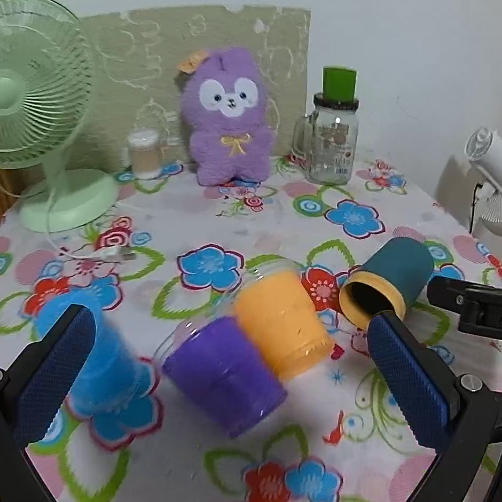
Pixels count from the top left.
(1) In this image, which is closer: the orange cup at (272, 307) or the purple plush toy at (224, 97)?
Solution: Looking at the orange cup at (272, 307) and the purple plush toy at (224, 97), what sits nearer the lens is the orange cup.
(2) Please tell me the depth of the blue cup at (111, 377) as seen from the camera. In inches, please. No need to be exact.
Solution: The distance between the lens and the blue cup at (111, 377) is 9 inches.
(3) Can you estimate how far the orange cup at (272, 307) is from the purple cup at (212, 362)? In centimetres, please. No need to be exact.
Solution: The segment joining the purple cup at (212, 362) and the orange cup at (272, 307) has a length of 7 centimetres.
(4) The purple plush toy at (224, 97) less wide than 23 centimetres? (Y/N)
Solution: Y
